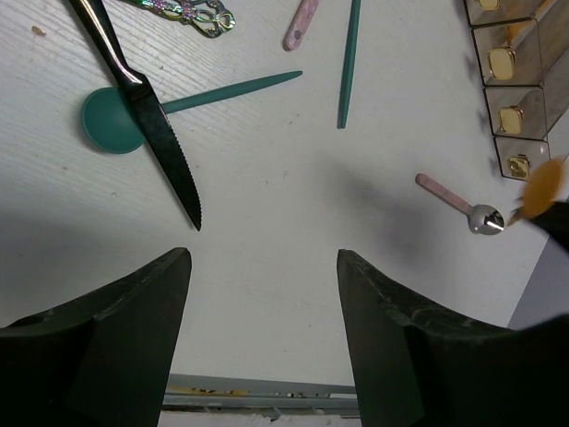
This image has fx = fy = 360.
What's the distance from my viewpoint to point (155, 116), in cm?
24.2 centimetres.
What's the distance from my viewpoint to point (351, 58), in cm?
32.7 centimetres.
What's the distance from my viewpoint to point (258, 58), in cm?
28.3 centimetres.
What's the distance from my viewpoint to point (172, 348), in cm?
12.8 centimetres.
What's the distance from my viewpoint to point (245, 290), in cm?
33.6 centimetres.
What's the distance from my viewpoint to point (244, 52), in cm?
27.5 centimetres.
